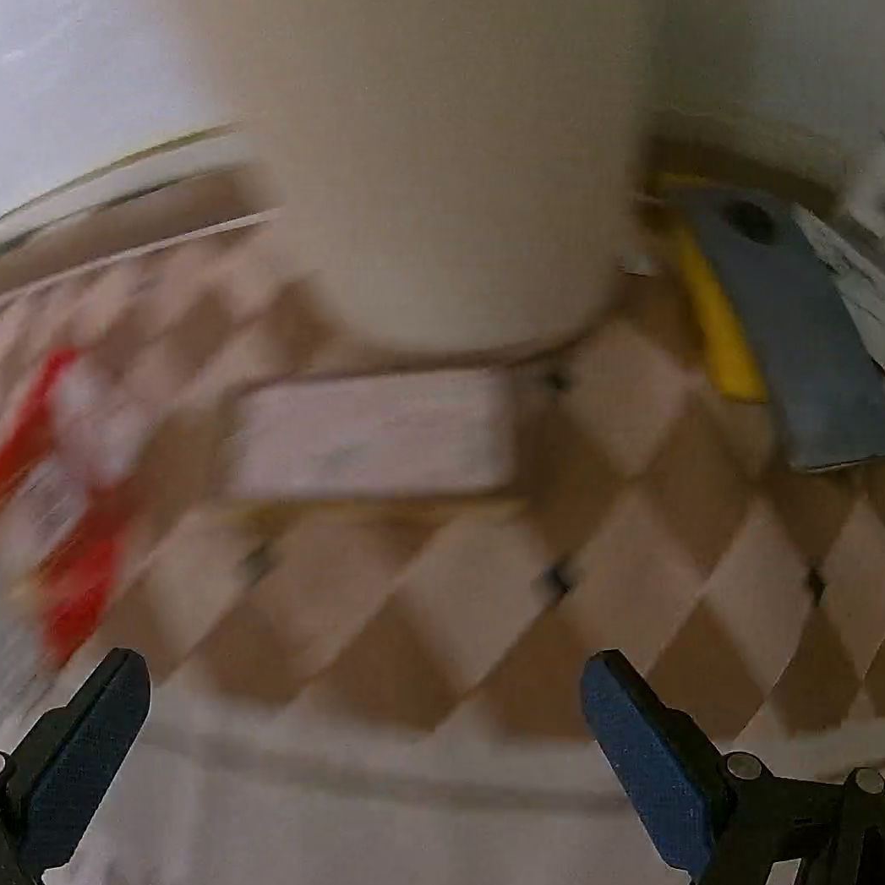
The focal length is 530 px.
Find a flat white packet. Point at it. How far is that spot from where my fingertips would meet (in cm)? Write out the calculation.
Where the fingertips would meet: at (369, 646), depth ≈ 12.9 cm
Flat white packet: at (368, 439), depth ≈ 19.5 cm
Ahead = object depth − fingertip depth = 19.5 − 12.9 = 6.6 cm
Right of the fingertips ≈ 0.0 cm
Down from the fingertips ≈ -5.9 cm
Straight-line distance = √(ahead² + right² + down²) = √(6.6² + 0.0² + (-5.9)²) = 8.9 cm
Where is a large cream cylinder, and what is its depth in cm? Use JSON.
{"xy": [453, 143], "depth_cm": 10.9}
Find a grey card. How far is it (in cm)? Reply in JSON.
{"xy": [800, 329], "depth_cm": 16.5}
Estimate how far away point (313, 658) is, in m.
0.199
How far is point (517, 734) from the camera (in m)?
0.170
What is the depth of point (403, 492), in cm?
18.6
